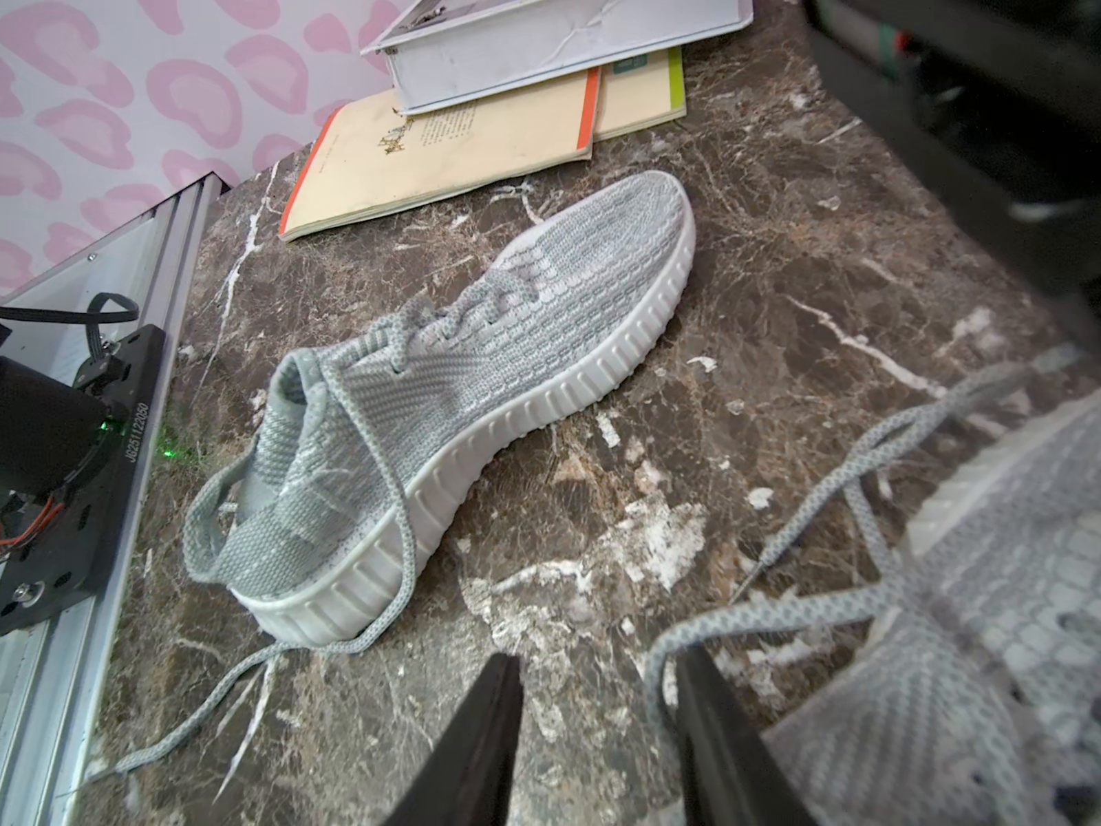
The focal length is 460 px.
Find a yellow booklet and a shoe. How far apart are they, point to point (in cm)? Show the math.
Yellow booklet: at (385, 162), depth ≈ 35.6 cm
Shoe: at (468, 374), depth ≈ 18.5 cm
Gap across the image ≈ 19.8 cm
Depth gap = 35.6 − 18.5 = 17.1 cm
Straight-line distance = √(gap across the image² + depth gap²) = √(19.8² + 17.1²) = 26.2 cm
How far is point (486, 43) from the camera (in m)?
0.322
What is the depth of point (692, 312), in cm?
22.0
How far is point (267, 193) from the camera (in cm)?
42.5
